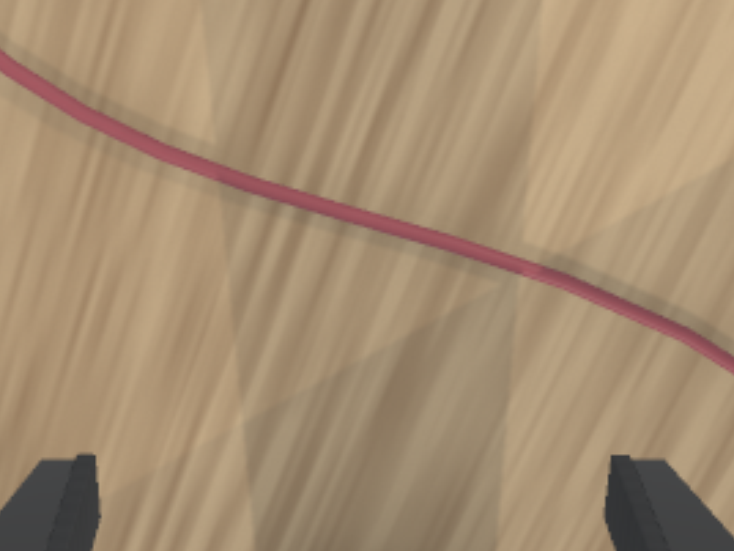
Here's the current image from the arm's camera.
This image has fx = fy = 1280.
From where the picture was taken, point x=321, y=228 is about 26 cm away.
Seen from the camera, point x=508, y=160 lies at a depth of 26 cm.
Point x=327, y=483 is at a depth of 28 cm.
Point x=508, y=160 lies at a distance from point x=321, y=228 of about 4 cm.
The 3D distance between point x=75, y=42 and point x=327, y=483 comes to 11 cm.
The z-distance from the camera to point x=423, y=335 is 27 cm.
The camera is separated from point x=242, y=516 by 29 cm.
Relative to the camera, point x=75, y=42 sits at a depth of 24 cm.
